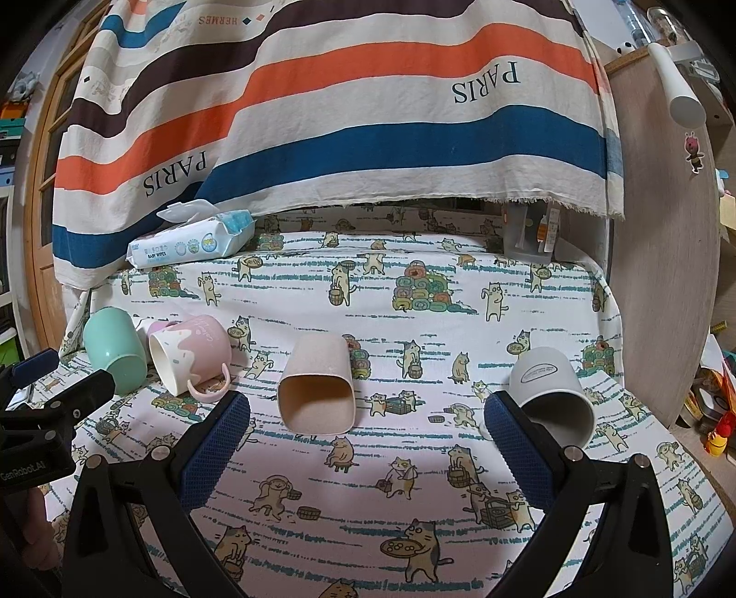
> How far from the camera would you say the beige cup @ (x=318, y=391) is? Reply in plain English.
About 30.8 cm from the camera.
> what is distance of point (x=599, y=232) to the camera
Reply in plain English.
Depth: 32.7 cm.
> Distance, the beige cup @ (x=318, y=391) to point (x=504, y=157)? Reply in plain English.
Best guess: 35.0 cm.
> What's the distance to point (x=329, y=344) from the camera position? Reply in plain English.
29.1 cm, roughly.
